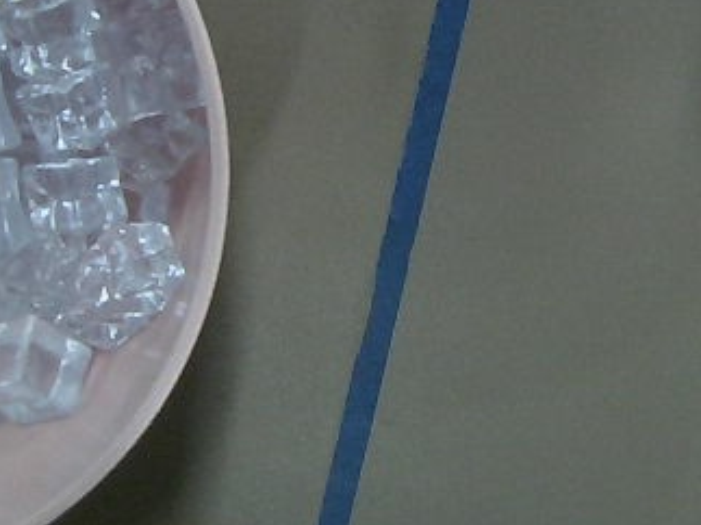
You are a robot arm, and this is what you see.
Question: If a printed copy of the photo were rotated by 180 degrees once, where would the ice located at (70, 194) be, left or right?
1. left
2. right
Answer: 2. right

Question: Which direction, left or right, would a camera pan that heads away from the ice?
1. left
2. right
Answer: 2. right

